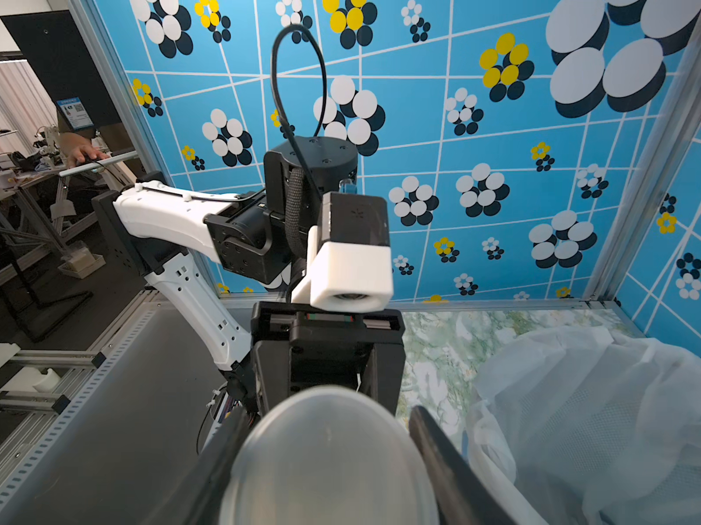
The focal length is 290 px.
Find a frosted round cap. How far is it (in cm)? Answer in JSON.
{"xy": [324, 445], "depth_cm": 7.3}
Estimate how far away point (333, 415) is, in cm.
7.6
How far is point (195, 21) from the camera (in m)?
0.52
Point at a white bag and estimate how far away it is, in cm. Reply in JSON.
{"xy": [596, 414], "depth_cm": 32.6}
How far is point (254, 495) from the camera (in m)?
0.07
